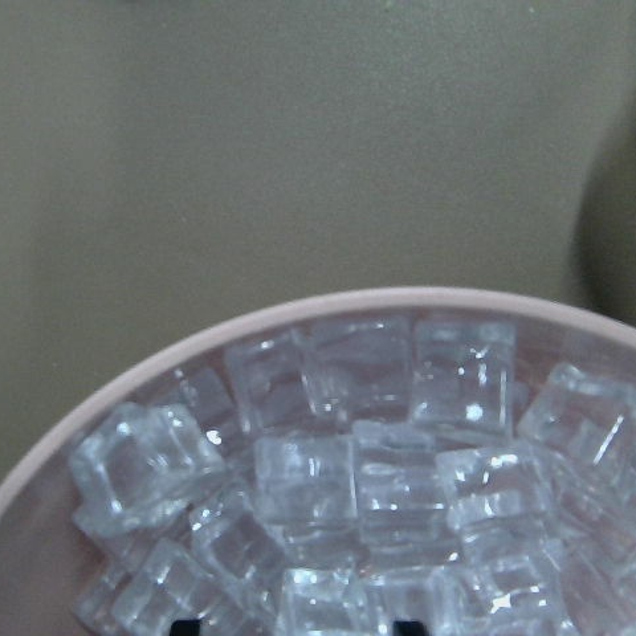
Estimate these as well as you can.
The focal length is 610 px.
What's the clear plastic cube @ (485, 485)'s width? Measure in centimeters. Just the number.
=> 1.7
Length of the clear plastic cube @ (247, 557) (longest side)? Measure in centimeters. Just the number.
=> 3.0
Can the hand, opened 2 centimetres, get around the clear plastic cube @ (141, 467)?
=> No
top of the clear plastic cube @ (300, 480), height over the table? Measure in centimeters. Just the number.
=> 6.7
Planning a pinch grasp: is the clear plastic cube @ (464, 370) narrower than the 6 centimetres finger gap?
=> Yes
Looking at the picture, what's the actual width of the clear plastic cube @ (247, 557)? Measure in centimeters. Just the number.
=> 1.8
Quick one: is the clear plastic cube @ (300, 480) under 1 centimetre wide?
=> No
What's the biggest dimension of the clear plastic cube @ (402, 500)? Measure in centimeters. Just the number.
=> 2.9
